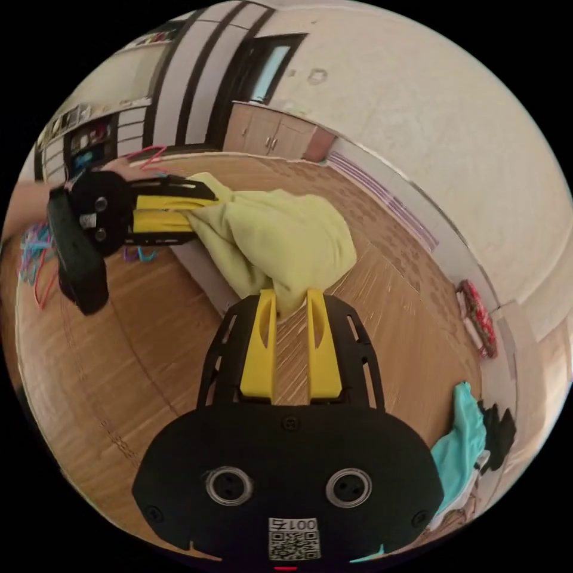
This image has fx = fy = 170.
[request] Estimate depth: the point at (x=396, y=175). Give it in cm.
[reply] 113.7 centimeters
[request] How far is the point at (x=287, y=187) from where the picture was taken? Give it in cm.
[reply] 67.0 centimeters
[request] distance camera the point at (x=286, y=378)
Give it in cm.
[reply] 24.3 centimeters
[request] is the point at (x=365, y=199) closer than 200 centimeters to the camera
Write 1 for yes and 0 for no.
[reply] 1
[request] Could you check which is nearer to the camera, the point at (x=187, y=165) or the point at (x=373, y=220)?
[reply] The point at (x=187, y=165)
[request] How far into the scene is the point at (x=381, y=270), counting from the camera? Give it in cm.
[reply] 57.7 centimeters
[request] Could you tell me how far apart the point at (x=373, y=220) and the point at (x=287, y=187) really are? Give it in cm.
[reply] 59.7 centimeters
